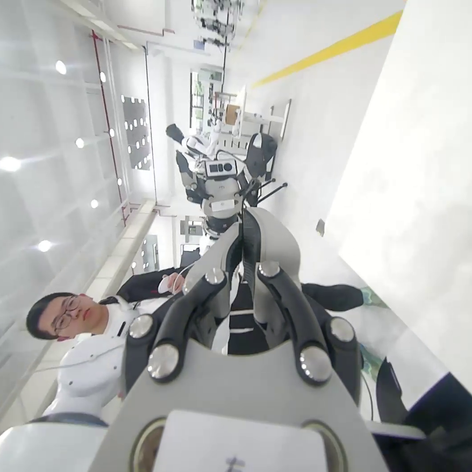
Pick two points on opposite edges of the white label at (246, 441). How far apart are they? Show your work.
True size ≈ 3.5 cm
Edges: (161, 441), (322, 441)
Size in pixels = 322 − 161 = 161 px
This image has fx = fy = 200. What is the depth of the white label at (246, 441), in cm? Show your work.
Depth = focal length × true size / size in pixels = 200 × 3.5 / 161 = 4.3 cm
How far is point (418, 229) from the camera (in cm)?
30.9
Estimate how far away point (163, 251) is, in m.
6.425
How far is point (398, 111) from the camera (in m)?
0.354
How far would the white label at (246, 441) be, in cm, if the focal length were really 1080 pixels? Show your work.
Depth = focal length × true size / size in pixels = 1080 × 3.5 / 161 = 23.5 cm
